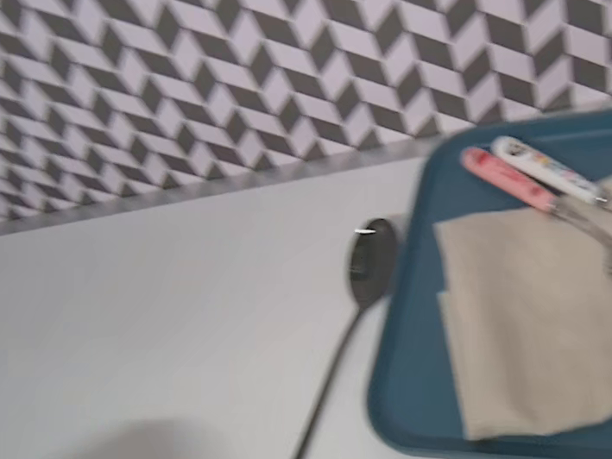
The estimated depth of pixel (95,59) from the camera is 18.7 in.
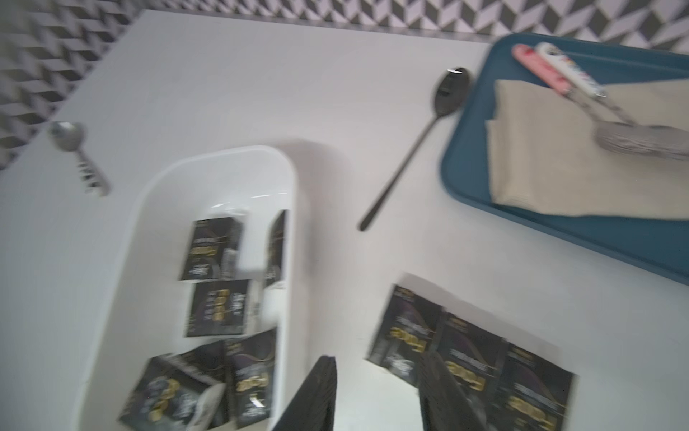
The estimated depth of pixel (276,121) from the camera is 12.9 in.
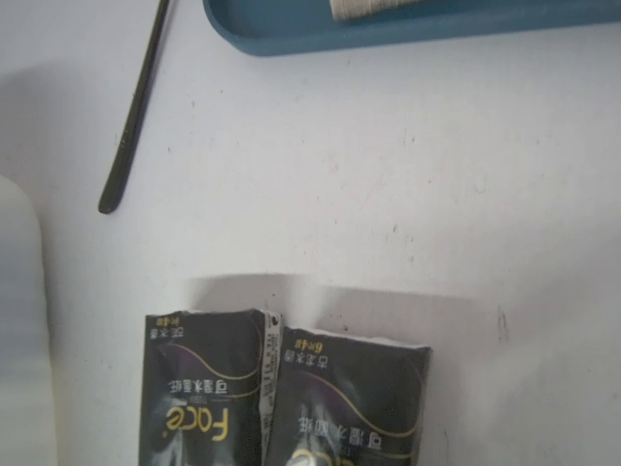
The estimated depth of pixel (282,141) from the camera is 6.1 in.
